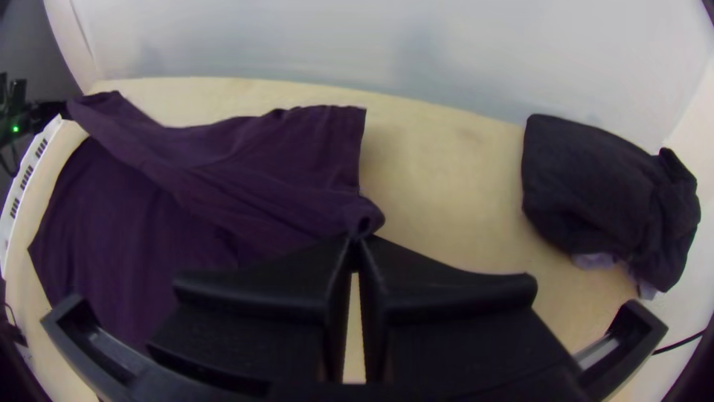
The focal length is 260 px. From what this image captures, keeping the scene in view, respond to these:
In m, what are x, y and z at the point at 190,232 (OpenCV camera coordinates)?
(-0.150, 0.056, 0.190)

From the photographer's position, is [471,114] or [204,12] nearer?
[471,114]

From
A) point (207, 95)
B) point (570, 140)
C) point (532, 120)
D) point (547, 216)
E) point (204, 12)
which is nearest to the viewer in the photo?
point (547, 216)

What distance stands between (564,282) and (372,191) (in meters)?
0.218

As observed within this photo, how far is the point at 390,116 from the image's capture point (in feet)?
0.929

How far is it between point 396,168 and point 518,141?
0.556ft

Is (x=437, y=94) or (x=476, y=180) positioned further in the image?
(x=437, y=94)

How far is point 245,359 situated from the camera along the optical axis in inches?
1.09

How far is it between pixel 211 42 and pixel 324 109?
15.02 inches

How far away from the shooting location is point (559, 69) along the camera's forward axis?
30.0 cm

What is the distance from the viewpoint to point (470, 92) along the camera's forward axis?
39.9 centimetres

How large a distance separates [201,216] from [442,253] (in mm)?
211

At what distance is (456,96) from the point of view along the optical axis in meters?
0.413

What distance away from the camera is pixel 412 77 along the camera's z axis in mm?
407

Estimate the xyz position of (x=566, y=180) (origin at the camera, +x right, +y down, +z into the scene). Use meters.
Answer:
(0.186, 0.009, 0.171)

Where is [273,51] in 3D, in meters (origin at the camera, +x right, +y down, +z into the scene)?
(-0.156, -0.220, 0.419)

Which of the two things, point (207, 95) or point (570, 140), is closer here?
point (570, 140)

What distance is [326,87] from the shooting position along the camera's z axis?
1.024 ft

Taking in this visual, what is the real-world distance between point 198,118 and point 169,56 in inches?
14.88

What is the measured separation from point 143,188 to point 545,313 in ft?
1.389

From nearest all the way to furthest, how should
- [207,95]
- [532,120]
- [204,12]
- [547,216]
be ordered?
[547,216] < [532,120] < [207,95] < [204,12]

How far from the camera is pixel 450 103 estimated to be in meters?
0.430

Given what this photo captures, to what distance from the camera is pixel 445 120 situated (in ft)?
0.930
